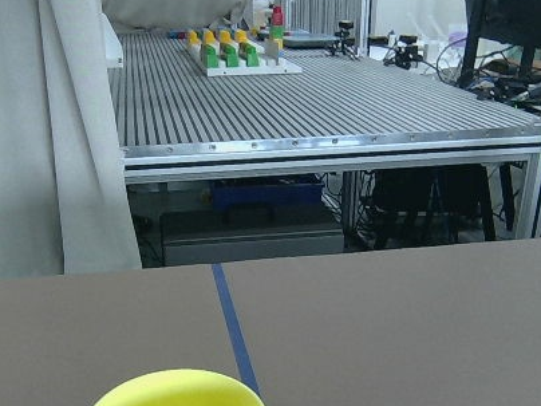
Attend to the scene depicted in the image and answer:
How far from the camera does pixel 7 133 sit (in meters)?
1.026

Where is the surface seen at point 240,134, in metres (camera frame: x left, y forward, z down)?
(0.059, 1.218, -0.131)

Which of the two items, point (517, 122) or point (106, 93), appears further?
point (517, 122)

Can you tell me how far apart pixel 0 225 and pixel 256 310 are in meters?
0.684

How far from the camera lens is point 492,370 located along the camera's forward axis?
0.444 m

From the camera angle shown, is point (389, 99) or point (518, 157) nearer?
point (518, 157)

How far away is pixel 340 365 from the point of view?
0.450 metres

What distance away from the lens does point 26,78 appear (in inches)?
40.63

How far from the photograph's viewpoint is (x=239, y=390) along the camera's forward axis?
0.915 feet

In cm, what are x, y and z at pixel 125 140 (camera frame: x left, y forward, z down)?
(27.3, 117.7, -11.8)

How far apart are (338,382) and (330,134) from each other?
83.8 cm

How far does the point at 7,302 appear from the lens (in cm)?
53.6

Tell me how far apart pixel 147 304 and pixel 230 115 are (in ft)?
2.917

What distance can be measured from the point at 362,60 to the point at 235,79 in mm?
576

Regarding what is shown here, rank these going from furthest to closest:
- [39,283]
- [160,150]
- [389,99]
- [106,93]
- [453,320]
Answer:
1. [389,99]
2. [160,150]
3. [106,93]
4. [39,283]
5. [453,320]

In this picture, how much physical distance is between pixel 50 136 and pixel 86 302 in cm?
61.0

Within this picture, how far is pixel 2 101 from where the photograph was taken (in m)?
1.012

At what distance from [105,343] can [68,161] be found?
64.4 centimetres

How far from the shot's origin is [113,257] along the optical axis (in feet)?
3.584

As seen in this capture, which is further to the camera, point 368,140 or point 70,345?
point 368,140

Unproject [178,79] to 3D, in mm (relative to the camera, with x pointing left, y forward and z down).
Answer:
(265, 1825, -354)

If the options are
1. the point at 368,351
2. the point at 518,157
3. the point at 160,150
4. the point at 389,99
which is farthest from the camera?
the point at 389,99

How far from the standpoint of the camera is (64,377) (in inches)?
17.04
